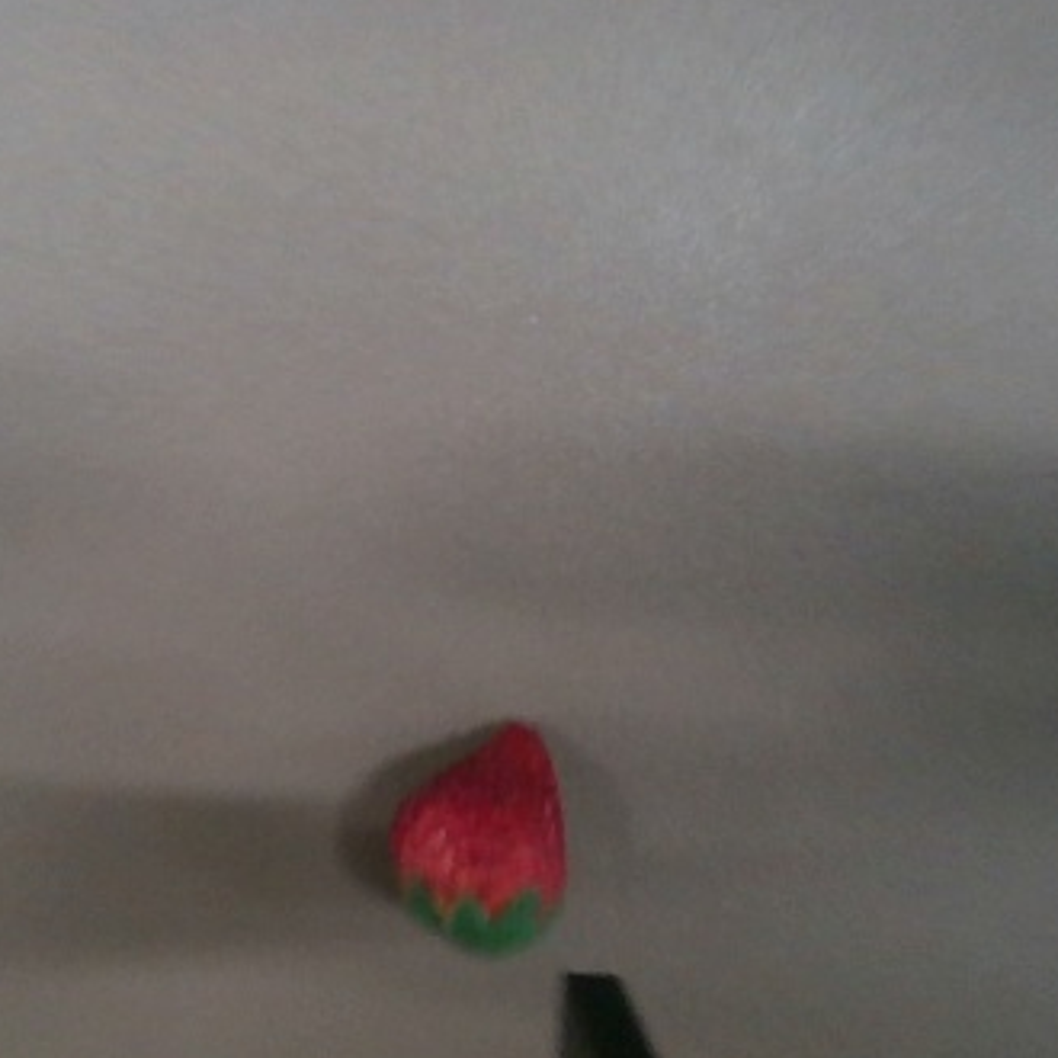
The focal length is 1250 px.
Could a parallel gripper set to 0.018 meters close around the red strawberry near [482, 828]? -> No.
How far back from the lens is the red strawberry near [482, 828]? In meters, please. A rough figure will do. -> 0.21 meters.
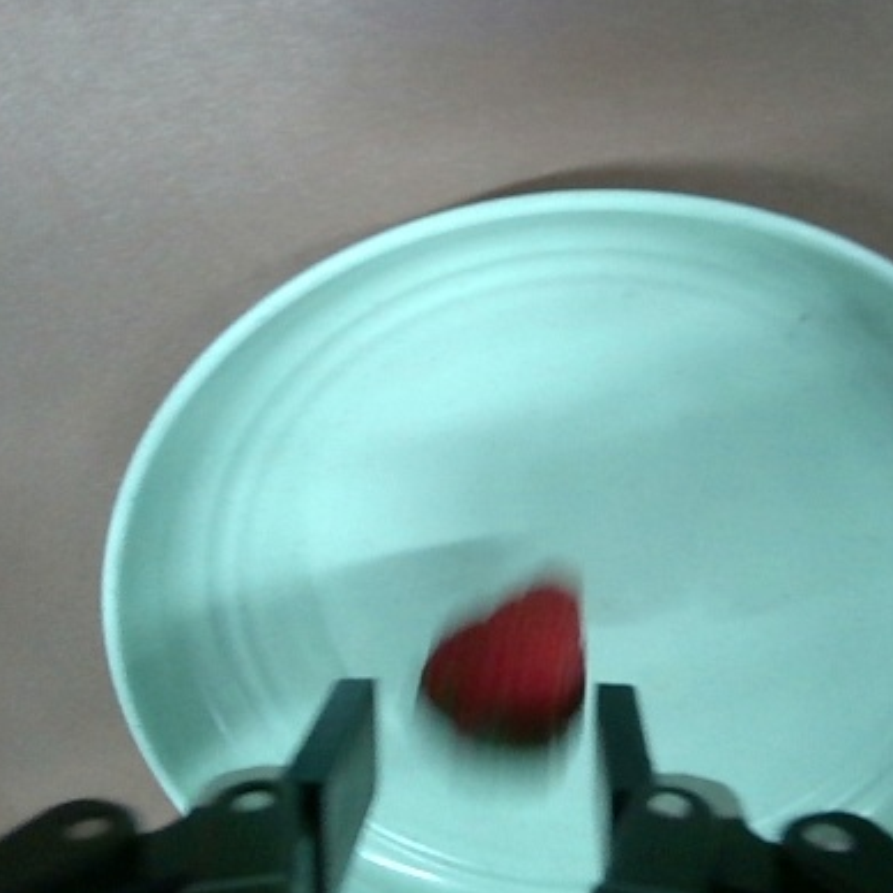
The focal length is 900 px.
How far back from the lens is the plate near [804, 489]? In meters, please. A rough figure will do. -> 0.19 meters.
